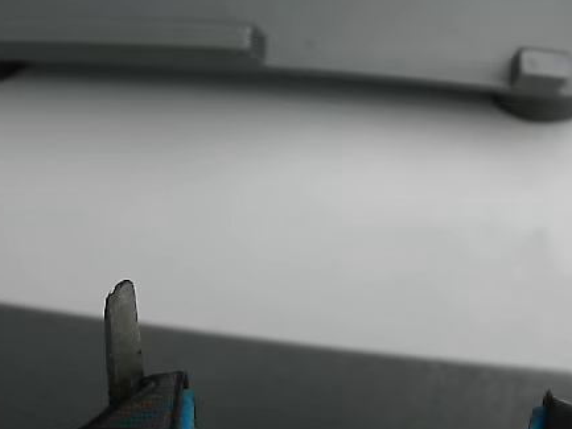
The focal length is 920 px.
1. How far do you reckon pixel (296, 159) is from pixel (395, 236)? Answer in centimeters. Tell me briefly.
The segment joining pixel (296, 159) and pixel (395, 236) has a length of 3.8 cm.
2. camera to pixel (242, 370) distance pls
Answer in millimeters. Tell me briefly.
From the viewpoint of this photo, pixel (242, 370) is 275 mm away.
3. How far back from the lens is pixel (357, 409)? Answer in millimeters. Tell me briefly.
The camera sees pixel (357, 409) at a depth of 269 mm.
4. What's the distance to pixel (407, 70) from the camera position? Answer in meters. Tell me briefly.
From the viewpoint of this photo, pixel (407, 70) is 0.222 m away.
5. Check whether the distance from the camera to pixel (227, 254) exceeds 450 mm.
no
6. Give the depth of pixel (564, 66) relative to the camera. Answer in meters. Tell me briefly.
In camera coordinates, pixel (564, 66) has a depth of 0.200 m.
